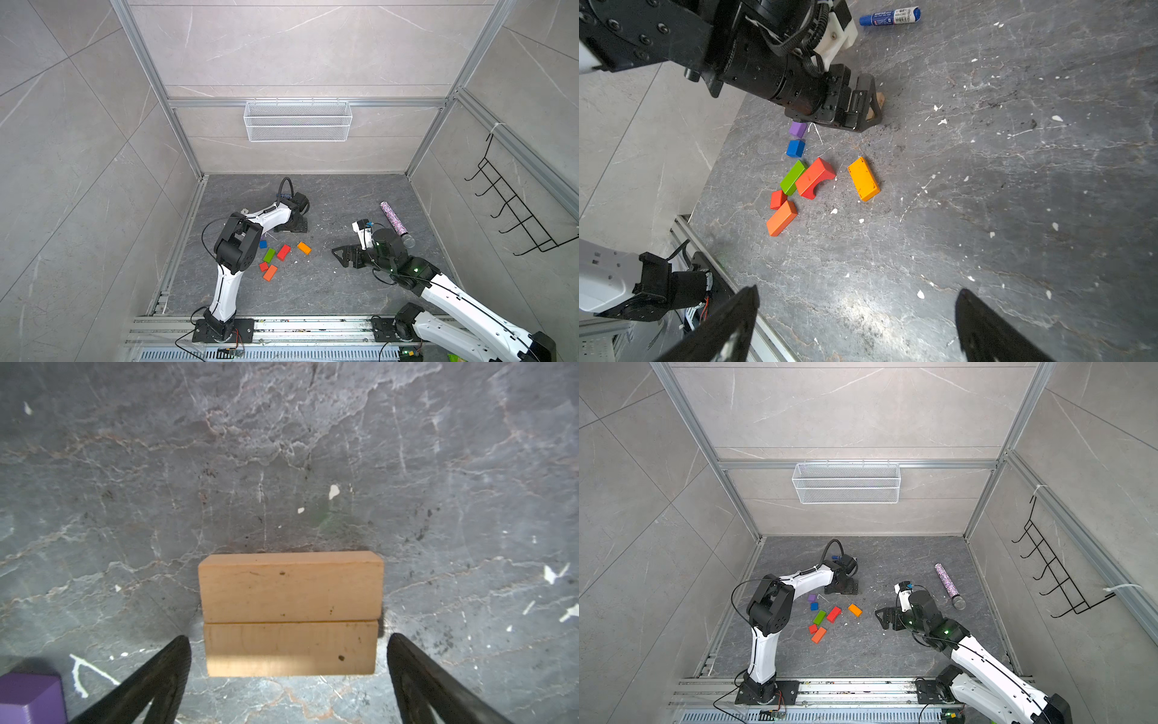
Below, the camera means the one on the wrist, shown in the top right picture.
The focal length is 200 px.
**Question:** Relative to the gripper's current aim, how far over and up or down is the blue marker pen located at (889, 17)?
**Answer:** right by 2.5 inches, up by 6.7 inches

